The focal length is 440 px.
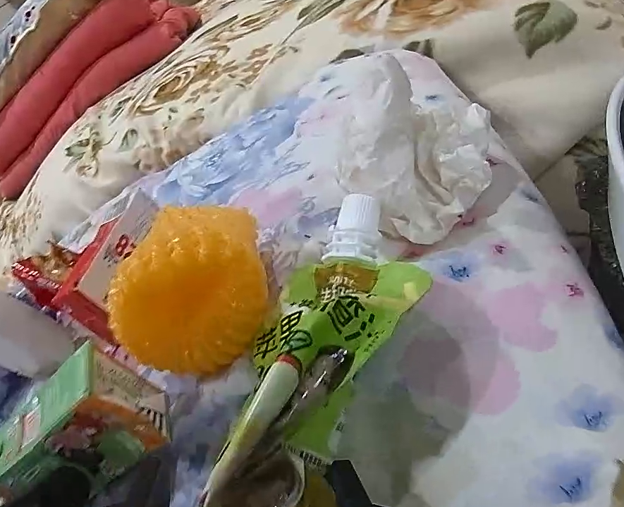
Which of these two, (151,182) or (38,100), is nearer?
(151,182)

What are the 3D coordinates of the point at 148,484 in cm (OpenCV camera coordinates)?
(-4.0, 5.6, 9.0)

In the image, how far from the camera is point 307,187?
24.1 cm

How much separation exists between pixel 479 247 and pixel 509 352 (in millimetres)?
44

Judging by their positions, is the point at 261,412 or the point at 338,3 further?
the point at 338,3

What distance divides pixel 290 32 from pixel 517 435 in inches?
19.19

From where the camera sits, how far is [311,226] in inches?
8.39

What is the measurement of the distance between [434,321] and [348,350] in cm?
4.2

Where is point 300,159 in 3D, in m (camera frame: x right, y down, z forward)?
(-0.006, -0.059, 0.268)

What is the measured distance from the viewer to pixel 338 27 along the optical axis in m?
0.387

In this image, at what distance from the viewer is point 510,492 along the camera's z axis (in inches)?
3.63

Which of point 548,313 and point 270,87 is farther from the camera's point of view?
point 270,87

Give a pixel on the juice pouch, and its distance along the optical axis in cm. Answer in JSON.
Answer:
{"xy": [302, 332], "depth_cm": 11.3}

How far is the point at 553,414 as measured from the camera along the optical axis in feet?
0.332

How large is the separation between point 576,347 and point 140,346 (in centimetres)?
15.0

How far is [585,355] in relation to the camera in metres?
0.107

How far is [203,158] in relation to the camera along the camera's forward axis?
355 mm

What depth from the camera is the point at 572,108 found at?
28.2 centimetres
